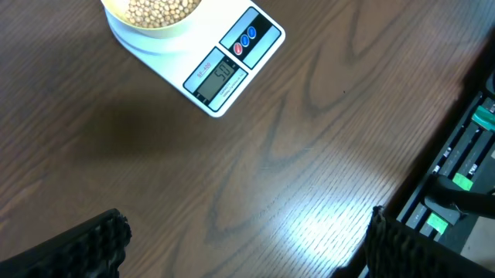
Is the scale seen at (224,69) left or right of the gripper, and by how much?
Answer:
3.2 cm to the left
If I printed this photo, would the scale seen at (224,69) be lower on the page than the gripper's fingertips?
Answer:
no
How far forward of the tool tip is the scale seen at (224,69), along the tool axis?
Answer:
25.9 cm
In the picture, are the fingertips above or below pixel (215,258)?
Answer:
above
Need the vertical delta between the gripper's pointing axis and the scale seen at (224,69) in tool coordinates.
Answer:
1.0 cm up
